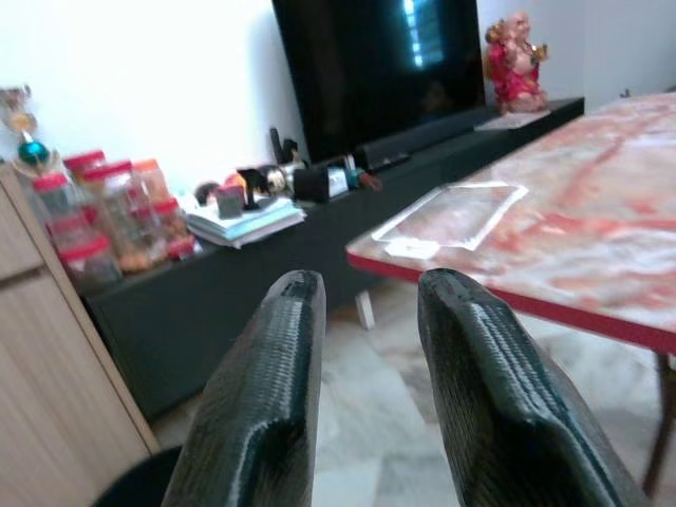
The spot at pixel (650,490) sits 28 in from the camera.
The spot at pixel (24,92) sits 43 in from the camera.
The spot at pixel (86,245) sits 38 in from the camera.
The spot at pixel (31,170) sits 44 in from the camera.
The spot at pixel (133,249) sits 41 in from the camera.
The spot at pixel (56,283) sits 30 in from the camera.
